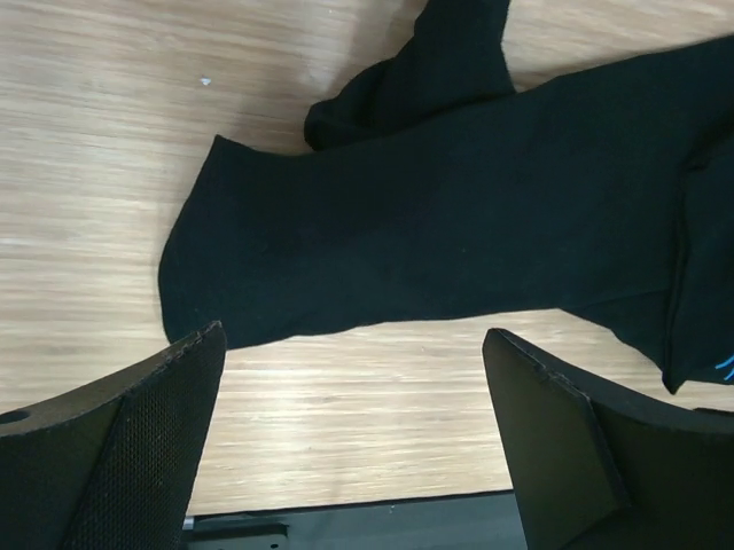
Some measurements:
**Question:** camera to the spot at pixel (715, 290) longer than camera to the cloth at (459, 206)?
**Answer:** yes

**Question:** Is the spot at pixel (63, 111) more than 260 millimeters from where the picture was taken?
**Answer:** no

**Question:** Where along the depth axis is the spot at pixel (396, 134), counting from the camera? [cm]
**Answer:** 20.5 centimeters

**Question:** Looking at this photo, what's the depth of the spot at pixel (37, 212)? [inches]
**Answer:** 8.0 inches

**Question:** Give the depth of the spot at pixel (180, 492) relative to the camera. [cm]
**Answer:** 10.9 centimeters

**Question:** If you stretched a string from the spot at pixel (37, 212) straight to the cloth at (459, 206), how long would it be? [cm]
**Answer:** 19.9 centimeters

